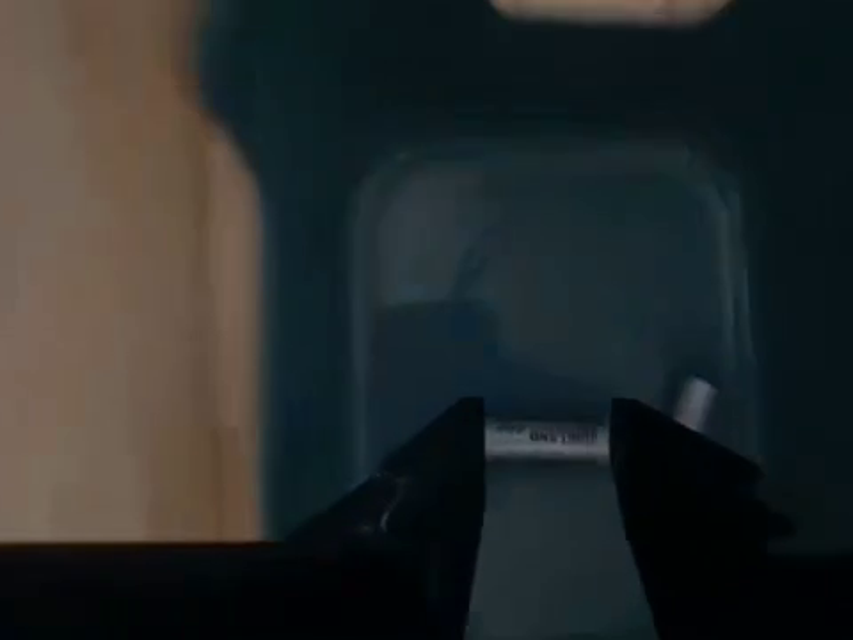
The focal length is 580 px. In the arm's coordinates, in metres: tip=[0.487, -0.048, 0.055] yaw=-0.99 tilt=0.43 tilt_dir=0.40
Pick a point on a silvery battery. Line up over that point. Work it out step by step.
Silvery battery: at (541, 438)
Where the gripper would land: (510, 399)
Gap right in the image ≈ 0.008 m
Gap up in the image ≈ -0.011 m
Image right, in the arm's axes = (cos(yaw), sin(yaw)) = (cos(-0.99), sin(-0.99)) = (0.549, -0.836)
Image up, in the arm's axes = (-sin(yaw), cos(yaw)) = (0.836, 0.549)
Move = gap right × image right + gap up × image up = 0.008 × (0.549, -0.836) + (-0.011) × (0.836, 0.549) = (-0.005, -0.013) m
Target = tip + move = (0.487, -0.048) + (-0.005, -0.013) = (0.482, -0.061) m
Length of the move = √((-0.005)² + (-0.013)²) = 0.014 m
Lined up before the move (within 0.02 m)? 0.014 < 0.02, so yes
